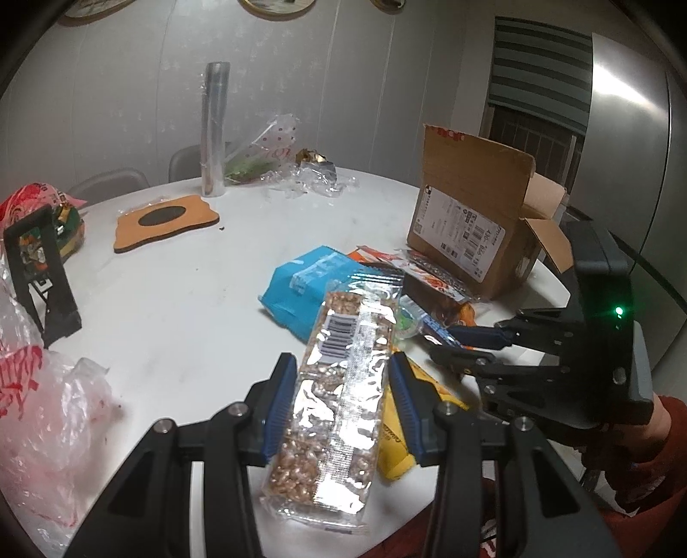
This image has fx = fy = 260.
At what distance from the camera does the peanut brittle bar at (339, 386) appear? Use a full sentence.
Seen from the camera, the peanut brittle bar at (339, 386) lies at a depth of 11.4 centimeters.

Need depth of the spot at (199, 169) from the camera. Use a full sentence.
From the viewpoint of this photo, the spot at (199, 169) is 82.2 centimeters away.

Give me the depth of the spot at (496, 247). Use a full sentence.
The camera sees the spot at (496, 247) at a depth of 25.3 centimeters.

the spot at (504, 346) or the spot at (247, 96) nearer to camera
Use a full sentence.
Between the spot at (504, 346) and the spot at (247, 96), the one that comes first in depth is the spot at (504, 346).

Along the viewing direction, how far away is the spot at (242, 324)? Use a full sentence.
The image puts the spot at (242, 324) at a depth of 21.6 centimeters.

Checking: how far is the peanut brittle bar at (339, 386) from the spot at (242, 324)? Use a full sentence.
The distance of the peanut brittle bar at (339, 386) from the spot at (242, 324) is about 13.4 centimeters.

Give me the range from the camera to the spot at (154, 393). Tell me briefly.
The spot at (154, 393) sits 14.4 centimeters from the camera.

